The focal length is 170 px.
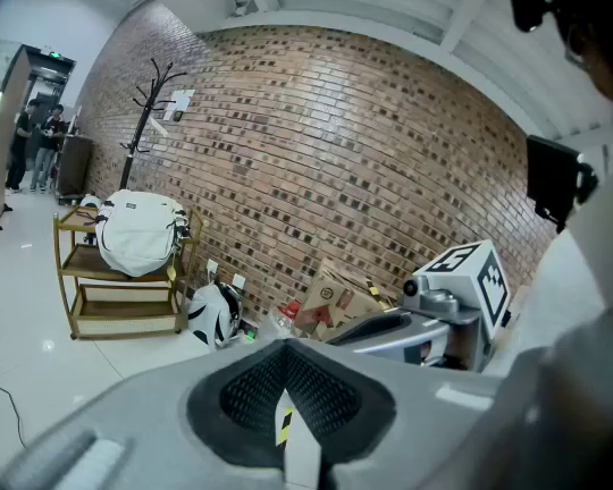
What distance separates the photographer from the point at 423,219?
3.072 ft

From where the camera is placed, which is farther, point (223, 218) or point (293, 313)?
point (223, 218)

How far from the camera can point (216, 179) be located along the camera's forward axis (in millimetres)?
1066

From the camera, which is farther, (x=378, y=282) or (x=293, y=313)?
(x=378, y=282)

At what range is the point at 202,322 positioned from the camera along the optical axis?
88.8cm

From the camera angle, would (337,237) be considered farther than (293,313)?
Yes

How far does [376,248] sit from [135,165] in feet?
7.447

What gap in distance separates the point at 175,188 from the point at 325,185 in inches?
45.72

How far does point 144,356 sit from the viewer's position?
582 mm

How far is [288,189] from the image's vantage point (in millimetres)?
1018

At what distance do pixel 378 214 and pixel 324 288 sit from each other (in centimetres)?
58.3

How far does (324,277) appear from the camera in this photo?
65.1 cm

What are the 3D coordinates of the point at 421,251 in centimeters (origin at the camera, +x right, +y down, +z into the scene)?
(70.1, 2.9, 96.0)

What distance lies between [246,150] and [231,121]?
0.917 feet

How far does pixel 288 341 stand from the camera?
98 mm

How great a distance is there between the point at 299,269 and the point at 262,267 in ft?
0.806

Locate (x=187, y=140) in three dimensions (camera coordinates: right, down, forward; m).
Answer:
(-0.903, -0.857, 1.056)

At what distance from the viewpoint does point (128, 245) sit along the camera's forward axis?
0.454 m

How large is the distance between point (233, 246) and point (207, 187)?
47.6 centimetres

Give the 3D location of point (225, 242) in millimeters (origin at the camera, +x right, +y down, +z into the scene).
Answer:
(-566, -26, 1115)

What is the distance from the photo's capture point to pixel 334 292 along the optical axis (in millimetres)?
655
